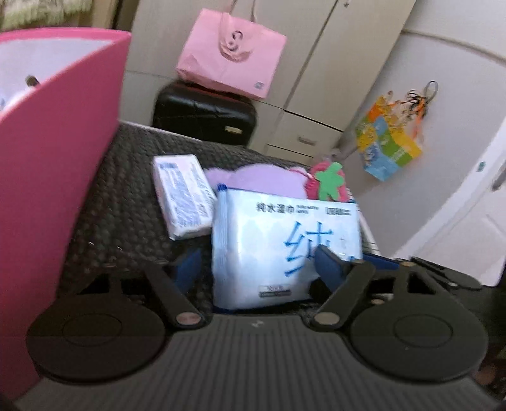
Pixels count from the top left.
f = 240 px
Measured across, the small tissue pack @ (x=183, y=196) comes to 4.4 cm.
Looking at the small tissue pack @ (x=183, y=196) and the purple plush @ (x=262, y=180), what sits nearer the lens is the small tissue pack.
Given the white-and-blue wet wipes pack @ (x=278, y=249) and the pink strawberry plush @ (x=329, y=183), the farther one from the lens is the pink strawberry plush.
